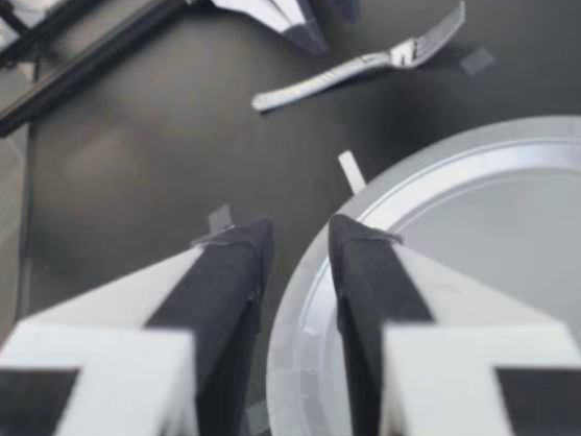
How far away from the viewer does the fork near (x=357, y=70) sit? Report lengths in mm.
505 mm

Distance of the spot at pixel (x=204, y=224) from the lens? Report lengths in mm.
503 mm

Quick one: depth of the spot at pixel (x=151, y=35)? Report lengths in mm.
733 mm

